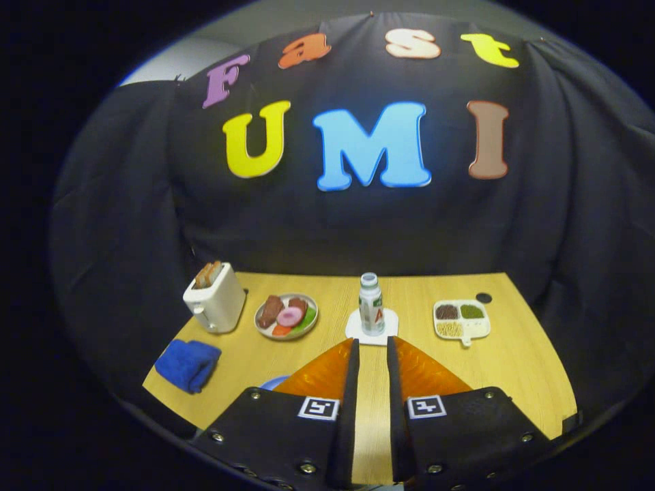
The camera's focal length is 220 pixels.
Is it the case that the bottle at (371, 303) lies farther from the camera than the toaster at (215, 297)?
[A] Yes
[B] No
B

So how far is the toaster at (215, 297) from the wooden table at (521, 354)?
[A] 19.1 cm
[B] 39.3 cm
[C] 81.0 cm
C

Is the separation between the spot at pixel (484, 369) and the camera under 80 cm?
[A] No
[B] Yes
B

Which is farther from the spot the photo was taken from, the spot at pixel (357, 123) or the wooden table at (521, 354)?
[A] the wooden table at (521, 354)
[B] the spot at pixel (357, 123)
B

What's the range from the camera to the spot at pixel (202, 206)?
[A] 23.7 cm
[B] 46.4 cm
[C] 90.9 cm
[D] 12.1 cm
C

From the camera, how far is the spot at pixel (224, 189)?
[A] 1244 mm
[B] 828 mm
B

